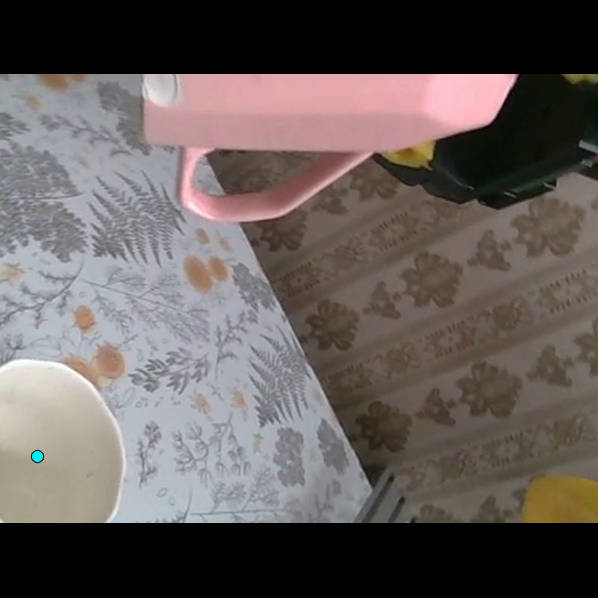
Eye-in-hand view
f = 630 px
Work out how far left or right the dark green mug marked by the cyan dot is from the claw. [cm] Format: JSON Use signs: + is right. {"right_cm": -9.5}
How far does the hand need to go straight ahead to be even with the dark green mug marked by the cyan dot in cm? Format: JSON {"estimate_cm": 16.6}
